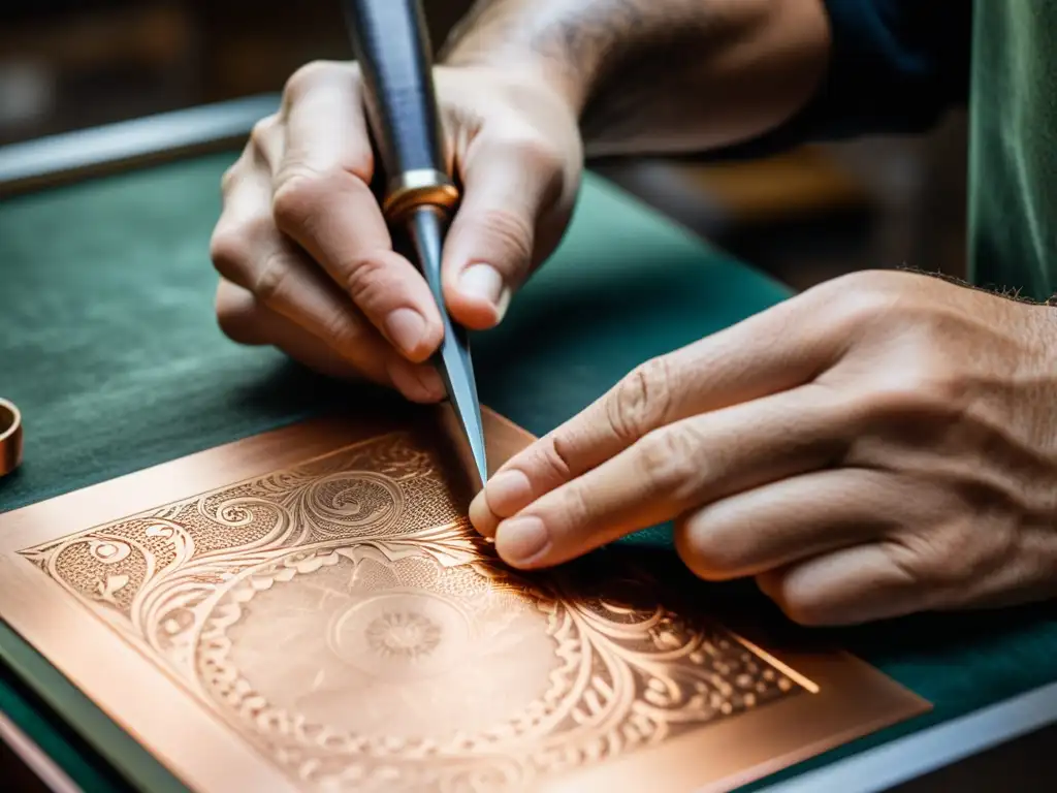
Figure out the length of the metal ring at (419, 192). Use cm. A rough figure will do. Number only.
2

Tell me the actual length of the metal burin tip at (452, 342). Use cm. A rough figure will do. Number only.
7

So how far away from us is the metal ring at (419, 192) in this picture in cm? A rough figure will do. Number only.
51

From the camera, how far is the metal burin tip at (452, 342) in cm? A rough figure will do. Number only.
50

